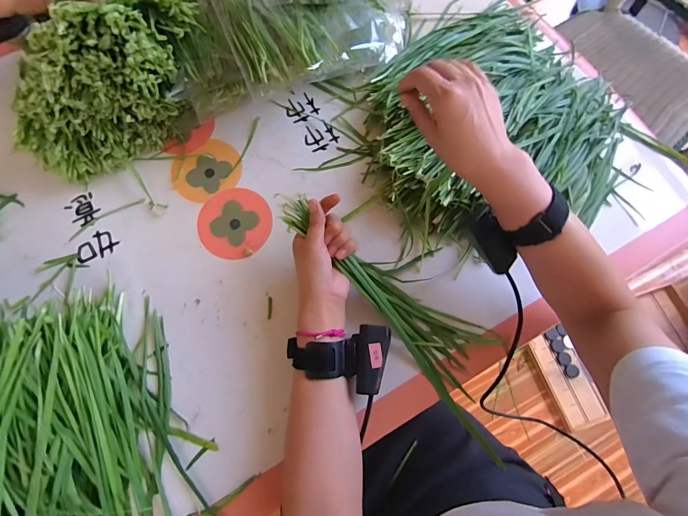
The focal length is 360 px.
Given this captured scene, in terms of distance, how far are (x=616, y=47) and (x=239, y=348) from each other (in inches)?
54.81

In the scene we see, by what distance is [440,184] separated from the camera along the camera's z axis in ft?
1.389

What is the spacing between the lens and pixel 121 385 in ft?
1.262

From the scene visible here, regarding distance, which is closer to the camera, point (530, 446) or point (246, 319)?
point (246, 319)

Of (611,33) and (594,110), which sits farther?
(611,33)

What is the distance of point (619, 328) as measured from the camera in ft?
1.057

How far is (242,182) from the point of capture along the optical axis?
48.5 cm

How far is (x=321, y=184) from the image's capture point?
483mm

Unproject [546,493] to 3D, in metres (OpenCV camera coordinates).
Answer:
(0.265, 0.309, 0.468)

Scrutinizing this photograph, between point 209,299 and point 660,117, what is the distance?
1.284 m

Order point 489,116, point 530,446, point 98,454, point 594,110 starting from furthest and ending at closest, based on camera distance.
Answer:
1. point 530,446
2. point 594,110
3. point 98,454
4. point 489,116

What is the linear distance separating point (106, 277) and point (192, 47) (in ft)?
1.017

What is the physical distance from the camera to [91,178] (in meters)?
0.480

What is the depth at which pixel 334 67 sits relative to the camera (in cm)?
44.5

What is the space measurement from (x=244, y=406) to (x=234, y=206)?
0.248 meters

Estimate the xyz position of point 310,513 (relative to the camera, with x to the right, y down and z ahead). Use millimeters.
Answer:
(-29, 218, 305)

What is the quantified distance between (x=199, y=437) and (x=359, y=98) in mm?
481

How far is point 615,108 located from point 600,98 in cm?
2.5

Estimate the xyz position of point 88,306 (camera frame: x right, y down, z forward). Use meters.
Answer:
(-0.292, 0.056, 0.409)

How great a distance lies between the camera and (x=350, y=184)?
48.0cm

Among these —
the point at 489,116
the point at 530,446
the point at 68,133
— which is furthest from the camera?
the point at 530,446

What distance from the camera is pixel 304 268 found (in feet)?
1.256

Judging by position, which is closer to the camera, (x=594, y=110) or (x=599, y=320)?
(x=599, y=320)
